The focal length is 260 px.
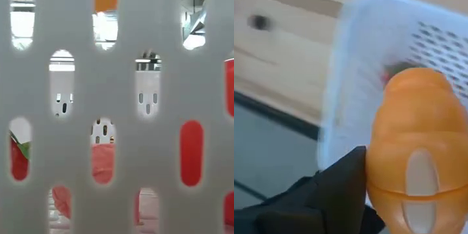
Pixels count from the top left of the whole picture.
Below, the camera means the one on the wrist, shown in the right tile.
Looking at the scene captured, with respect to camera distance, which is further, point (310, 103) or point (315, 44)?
point (310, 103)

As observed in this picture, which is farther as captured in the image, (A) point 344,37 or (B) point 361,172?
(A) point 344,37

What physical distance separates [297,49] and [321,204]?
0.822 ft

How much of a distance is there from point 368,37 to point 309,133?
0.145m

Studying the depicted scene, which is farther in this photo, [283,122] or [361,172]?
[283,122]

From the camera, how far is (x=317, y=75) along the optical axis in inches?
11.48

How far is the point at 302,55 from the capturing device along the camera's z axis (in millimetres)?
290

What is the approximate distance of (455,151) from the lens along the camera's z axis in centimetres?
8.0

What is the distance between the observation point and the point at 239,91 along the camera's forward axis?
1.203 feet

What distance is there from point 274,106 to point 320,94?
76 millimetres

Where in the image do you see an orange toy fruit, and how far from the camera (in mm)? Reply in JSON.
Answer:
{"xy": [421, 161], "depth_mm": 80}

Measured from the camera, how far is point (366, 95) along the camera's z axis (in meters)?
0.265

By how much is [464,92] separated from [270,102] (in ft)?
0.784

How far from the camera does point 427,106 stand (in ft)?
0.282

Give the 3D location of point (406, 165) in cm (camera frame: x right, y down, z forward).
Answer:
(1.8, 1.5, 8.2)

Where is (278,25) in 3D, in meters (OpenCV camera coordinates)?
(-0.075, -0.099, 0.290)

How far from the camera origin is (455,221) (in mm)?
87

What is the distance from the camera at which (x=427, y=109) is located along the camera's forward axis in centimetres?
8.6
